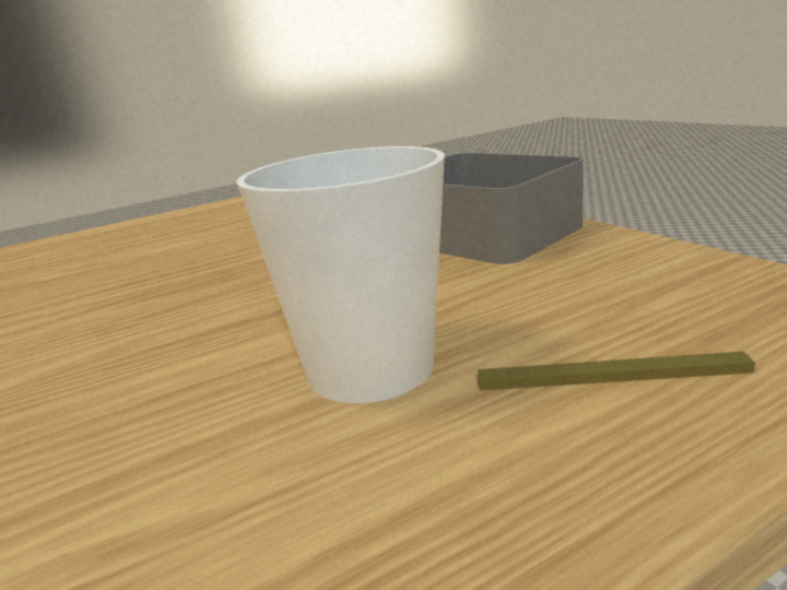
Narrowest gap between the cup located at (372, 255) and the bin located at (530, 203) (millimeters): 114
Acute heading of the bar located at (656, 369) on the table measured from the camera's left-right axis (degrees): 3
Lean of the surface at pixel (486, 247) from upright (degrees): 0
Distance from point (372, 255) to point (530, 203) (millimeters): 205
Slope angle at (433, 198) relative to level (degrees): 82
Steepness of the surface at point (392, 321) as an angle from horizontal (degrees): 82
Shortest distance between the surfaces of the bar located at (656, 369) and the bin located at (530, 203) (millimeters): 148
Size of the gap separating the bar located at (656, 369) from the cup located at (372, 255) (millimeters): 22
